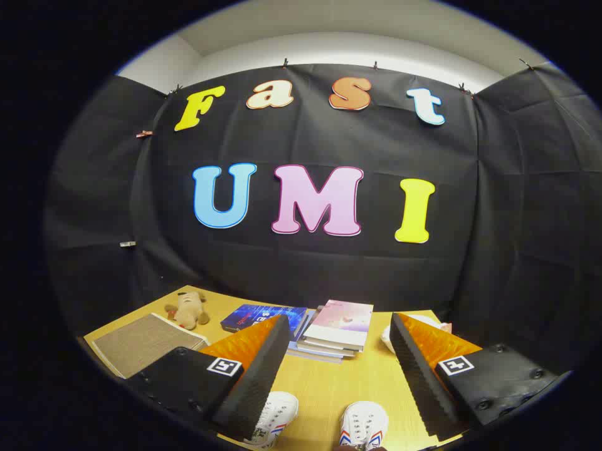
Question: What's the distance to the light wooden table at (339, 383) from the camera position? Reply in plain English.
Answer: 33.9 cm, roughly.

Question: Which one is closer up, the spot at (296, 116) or the small tan plush toy at (189, 309)? Reply in plain English.
Answer: Closer: the small tan plush toy at (189, 309)

Question: Estimate how far from the lens the spot at (192, 159) is. Reply in plain English.
Answer: Roughly 93.5 cm from the viewpoint.

Question: whats closer to the camera the spot at (387, 203) or the spot at (199, 180)
Reply in plain English.
Answer: I'd say the spot at (387, 203).

Question: How far is the spot at (203, 151) from where the picture was taken? Reply in plain English.
Answer: 92.1 cm from the camera.

Question: From the camera's point of view, which is nearer: the spot at (352, 155) or the spot at (251, 321)? Reply in plain English.
Answer: Looks like the spot at (251, 321).

